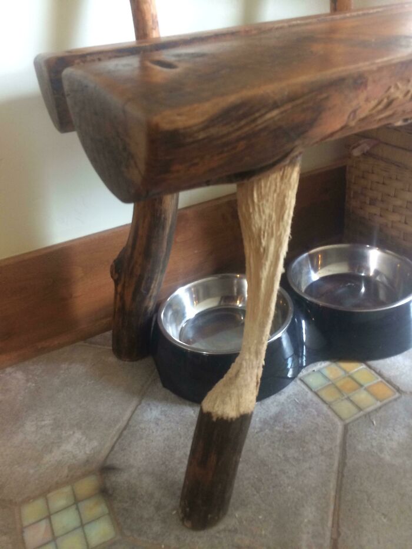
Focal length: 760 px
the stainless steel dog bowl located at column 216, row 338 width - 183 mm
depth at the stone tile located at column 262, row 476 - 843 mm
